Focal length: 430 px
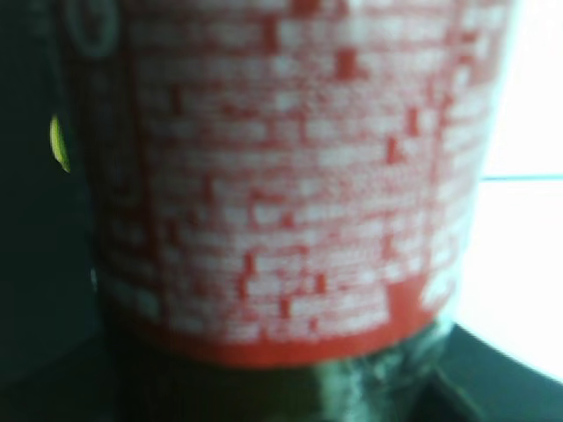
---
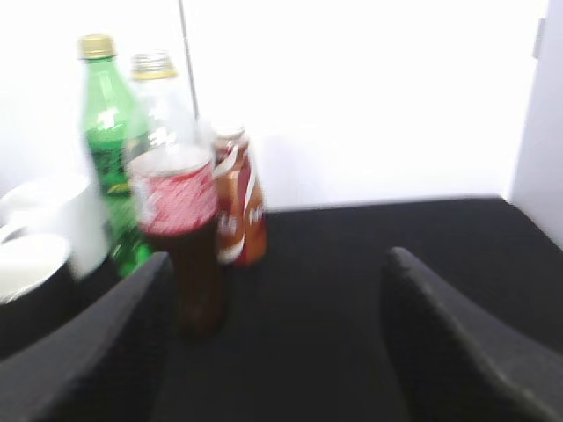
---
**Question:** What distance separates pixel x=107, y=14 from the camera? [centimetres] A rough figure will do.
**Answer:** 51

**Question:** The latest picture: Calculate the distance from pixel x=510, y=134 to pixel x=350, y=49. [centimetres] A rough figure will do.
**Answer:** 25

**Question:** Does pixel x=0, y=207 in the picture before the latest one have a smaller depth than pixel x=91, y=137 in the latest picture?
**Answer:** Yes

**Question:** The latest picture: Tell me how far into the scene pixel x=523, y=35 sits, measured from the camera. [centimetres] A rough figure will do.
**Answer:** 54

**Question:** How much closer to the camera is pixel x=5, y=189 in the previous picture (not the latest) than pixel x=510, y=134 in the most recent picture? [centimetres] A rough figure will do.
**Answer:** 30

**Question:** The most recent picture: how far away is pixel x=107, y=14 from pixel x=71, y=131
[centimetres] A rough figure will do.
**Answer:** 16

